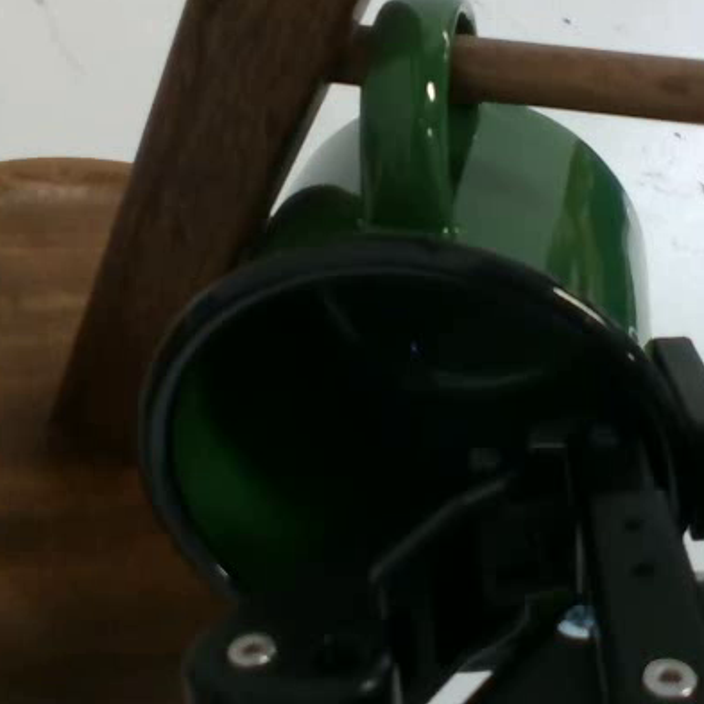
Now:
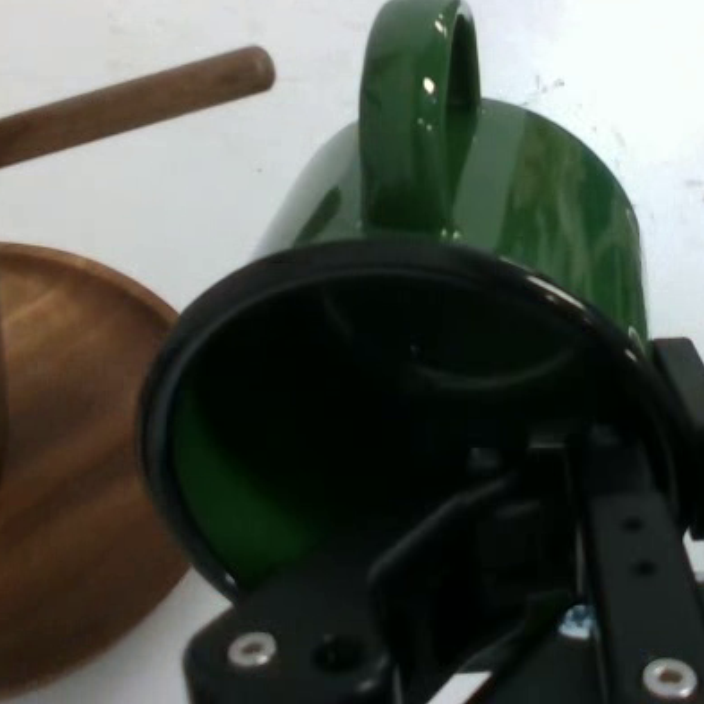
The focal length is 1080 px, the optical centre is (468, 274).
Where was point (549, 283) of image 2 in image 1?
moved
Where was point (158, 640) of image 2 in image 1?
hidden
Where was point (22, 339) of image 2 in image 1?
hidden
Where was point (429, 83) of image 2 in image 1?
moved
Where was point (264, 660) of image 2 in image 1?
on the gripper
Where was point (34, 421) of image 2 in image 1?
hidden
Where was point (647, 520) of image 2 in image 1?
on the gripper
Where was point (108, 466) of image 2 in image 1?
hidden
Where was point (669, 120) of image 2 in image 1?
out of view
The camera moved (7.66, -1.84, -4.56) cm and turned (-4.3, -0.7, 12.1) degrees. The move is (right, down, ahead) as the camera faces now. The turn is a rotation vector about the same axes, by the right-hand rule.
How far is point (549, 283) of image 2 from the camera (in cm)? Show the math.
In image 1: it moved, so can't triangulate
Estimated depth ≈ 15.1 cm
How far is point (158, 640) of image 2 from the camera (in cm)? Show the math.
In image 1: hidden, so can't triangulate
Estimated depth ≈ 30.2 cm
